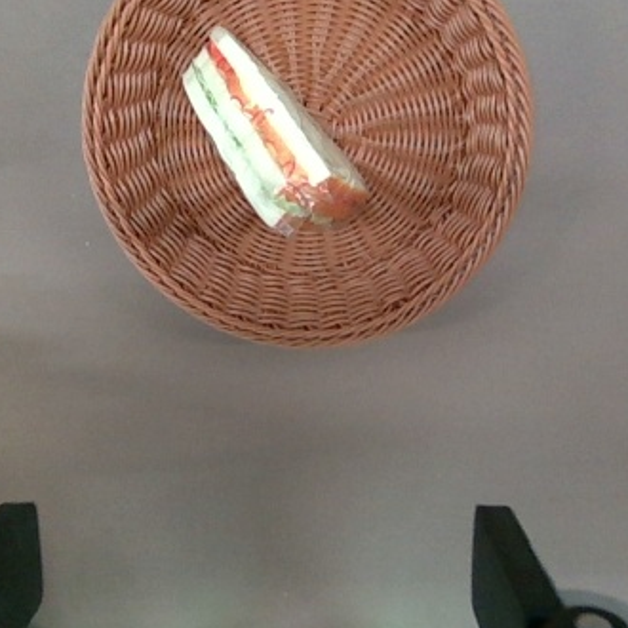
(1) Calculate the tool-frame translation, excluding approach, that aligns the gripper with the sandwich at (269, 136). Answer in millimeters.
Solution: Left by 14 millimetres and up by 90 millimetres
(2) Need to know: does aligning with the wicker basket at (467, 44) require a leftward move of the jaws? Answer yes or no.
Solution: No
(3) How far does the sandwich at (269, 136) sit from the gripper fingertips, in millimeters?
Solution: 303 millimetres
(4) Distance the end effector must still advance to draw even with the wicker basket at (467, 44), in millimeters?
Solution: 345 millimetres
